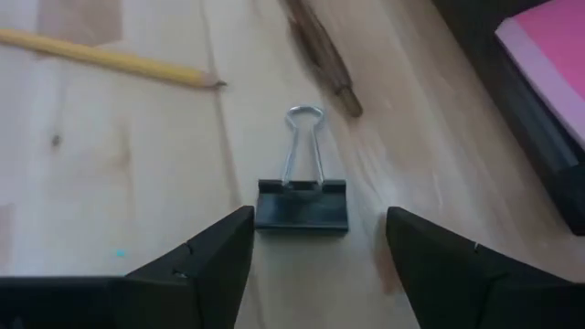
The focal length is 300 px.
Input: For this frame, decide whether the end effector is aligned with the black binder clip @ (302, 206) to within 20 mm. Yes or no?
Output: Yes
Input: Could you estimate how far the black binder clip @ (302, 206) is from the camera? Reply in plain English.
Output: The camera is separated from the black binder clip @ (302, 206) by 109 mm.
